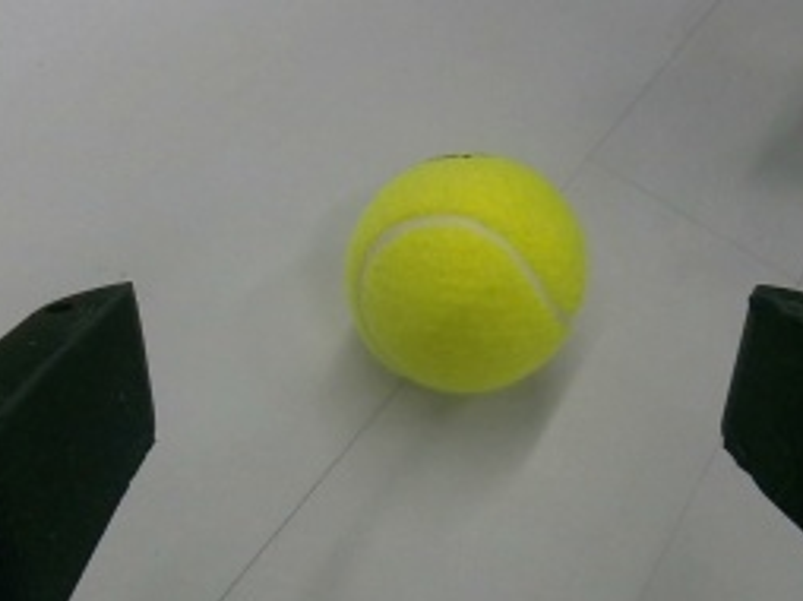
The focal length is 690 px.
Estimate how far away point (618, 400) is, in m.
0.223
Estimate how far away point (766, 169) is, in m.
0.285
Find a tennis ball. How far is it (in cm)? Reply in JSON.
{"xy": [466, 245], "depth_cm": 16.6}
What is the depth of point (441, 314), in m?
0.170
